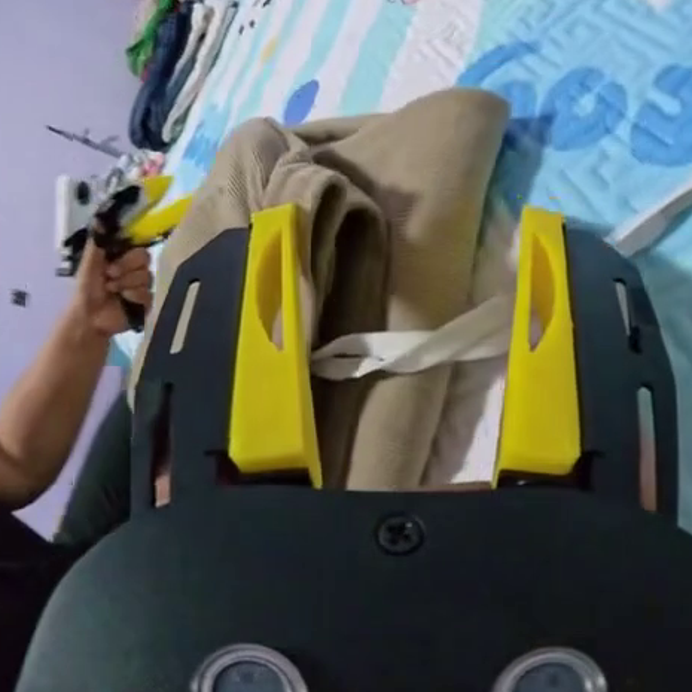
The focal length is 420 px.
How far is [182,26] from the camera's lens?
0.750 m

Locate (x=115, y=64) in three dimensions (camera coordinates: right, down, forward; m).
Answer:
(-1.690, -1.753, 2.222)

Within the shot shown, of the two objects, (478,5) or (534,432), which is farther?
(478,5)

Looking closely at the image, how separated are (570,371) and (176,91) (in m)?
1.000

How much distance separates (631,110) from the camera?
5.31 inches

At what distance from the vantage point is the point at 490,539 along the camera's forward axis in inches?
2.06

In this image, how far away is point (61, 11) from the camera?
1881 millimetres

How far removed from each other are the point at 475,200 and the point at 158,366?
147 millimetres

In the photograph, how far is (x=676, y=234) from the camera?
0.397ft

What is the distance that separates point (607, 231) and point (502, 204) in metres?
0.056

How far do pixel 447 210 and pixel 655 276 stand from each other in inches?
3.55

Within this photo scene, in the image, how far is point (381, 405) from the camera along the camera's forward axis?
0.577ft

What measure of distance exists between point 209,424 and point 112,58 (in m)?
3.252

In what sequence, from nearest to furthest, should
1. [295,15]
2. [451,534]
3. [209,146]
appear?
[451,534]
[295,15]
[209,146]

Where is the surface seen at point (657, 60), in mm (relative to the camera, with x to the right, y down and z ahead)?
(142, -121, 123)

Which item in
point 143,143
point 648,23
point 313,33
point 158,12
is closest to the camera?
point 648,23

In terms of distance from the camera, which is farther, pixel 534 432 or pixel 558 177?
pixel 558 177

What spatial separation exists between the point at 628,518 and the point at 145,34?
2989 mm

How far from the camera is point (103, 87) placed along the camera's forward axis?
7.367 ft

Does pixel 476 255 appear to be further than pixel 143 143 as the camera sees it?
No

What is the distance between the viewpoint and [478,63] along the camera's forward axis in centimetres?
20.9

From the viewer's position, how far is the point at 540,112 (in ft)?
0.563

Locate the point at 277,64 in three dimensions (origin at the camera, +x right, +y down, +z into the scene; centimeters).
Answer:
(-10.4, -36.1, 46.8)
